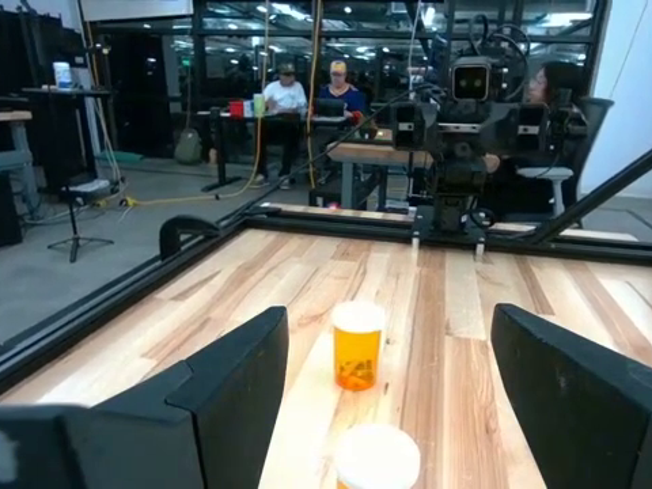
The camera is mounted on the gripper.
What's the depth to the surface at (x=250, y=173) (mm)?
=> Approximately 4250 mm.
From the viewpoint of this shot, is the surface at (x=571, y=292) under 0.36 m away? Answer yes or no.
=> No.
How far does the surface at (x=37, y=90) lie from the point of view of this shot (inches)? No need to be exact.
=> Approximately 122 in.
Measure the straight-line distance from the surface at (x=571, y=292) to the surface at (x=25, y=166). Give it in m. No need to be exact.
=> Approximately 3.69 m.
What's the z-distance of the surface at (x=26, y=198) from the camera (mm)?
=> Approximately 3391 mm.
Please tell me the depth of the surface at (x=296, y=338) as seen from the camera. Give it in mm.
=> Approximately 464 mm.
